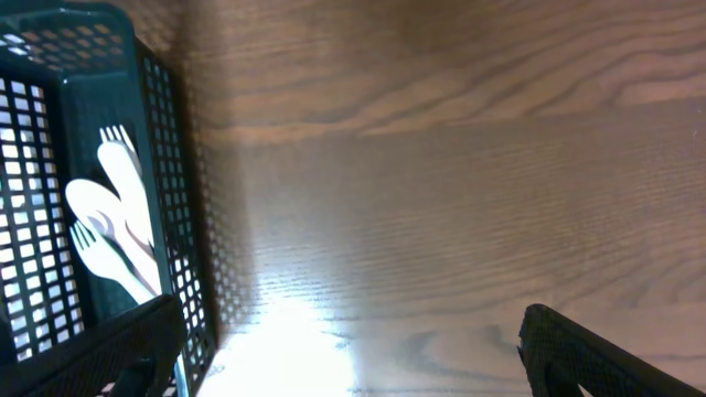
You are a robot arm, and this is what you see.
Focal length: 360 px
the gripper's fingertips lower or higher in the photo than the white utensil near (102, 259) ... Lower.
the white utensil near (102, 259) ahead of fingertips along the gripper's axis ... 16.6 centimeters.
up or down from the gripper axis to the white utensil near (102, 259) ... Down.
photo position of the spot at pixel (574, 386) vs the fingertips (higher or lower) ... Lower.
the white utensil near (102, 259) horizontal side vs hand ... Left.
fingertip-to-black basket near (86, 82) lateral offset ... 22.6 centimeters left.
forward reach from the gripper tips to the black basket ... 24.2 centimeters.
